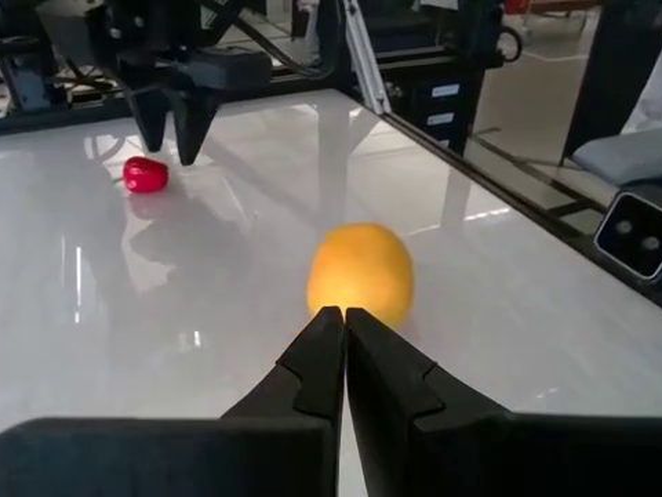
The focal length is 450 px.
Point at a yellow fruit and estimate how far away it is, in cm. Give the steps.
Location: (363, 267)
Edge pixels: (313, 263), (413, 281)
Size in pixels = sqrt((413 - 313)^2 + (281 - 263)^2) = 102 px
Real size ≈ 5.3 cm
Depth = focal length * real size / size in pixels = 450 * 5.3 / 102 = 23.4 cm
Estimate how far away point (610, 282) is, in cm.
28.0
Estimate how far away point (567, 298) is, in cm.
26.8
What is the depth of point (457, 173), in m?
0.397
